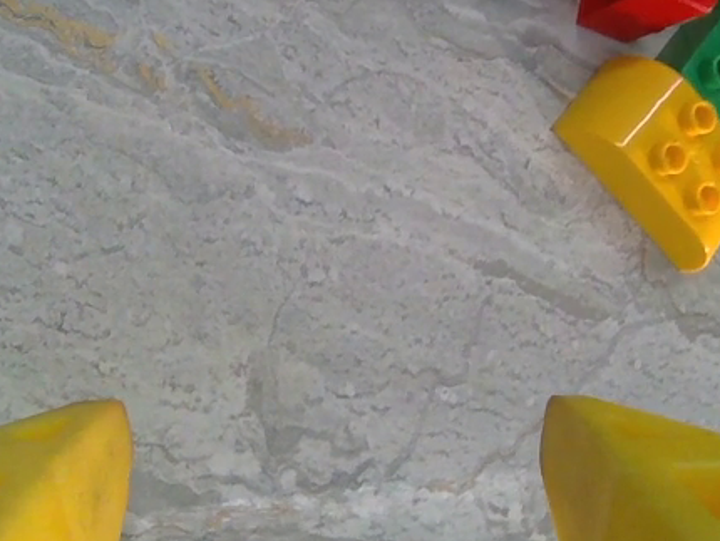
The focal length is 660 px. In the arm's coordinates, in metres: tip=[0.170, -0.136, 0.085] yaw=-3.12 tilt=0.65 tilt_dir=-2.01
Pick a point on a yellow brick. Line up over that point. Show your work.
Yellow brick: at (660, 154)
Spot straight below the gripper: (238, 365)
Error right in the image ≈ 0.110 m
Error up in the image ≈ 0.055 m
Image right, in the arm's axes = (cos(yaw), sin(yaw)) = (cos(-3.12), sin(-3.12)) = (-1.000, -0.022)
Image up, in the arm's axes = (-sin(yaw), cos(yaw)) = (0.022, -1.000)
Move = error right × image right + error up × image up = 0.110 × (-1.000, -0.022) + 0.055 × (0.022, -1.000) = (-0.109, -0.057) m
Goal = tip + move = (0.170, -0.136) + (-0.109, -0.057) = (0.061, -0.193) m
Length of the move = √((-0.109)² + (-0.057)²) = 0.123 m
Lined up before moving (within 0.02 m)? 0.123 ≥ 0.02, so no
